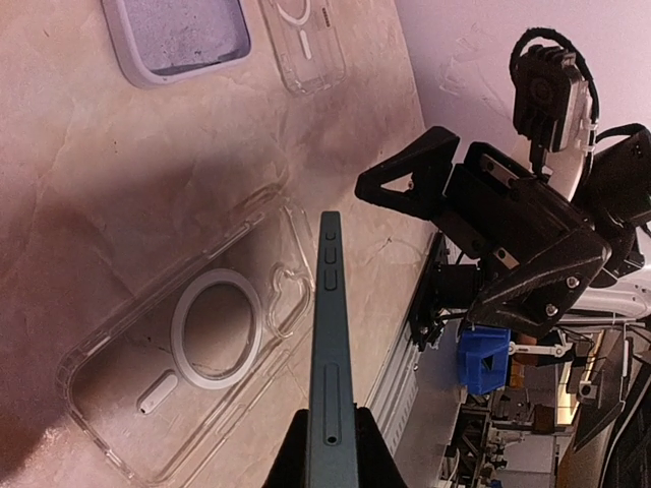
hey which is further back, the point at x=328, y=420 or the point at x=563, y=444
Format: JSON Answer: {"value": "point at x=563, y=444"}
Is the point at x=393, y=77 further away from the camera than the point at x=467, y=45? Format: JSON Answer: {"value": false}
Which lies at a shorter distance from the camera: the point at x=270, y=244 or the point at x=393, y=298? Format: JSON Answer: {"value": "point at x=270, y=244"}
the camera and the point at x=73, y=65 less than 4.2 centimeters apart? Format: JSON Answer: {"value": false}
